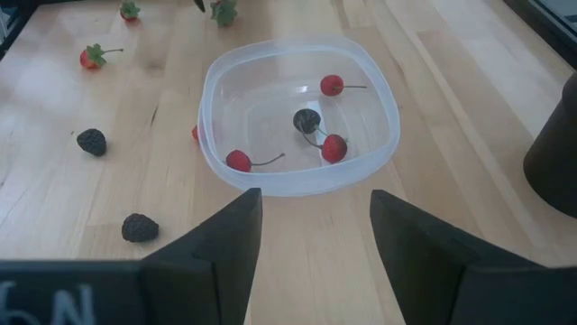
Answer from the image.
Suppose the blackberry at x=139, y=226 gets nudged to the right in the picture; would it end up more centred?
yes
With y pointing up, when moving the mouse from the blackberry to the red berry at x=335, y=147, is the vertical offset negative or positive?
positive
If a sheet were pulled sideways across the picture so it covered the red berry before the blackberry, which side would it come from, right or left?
right
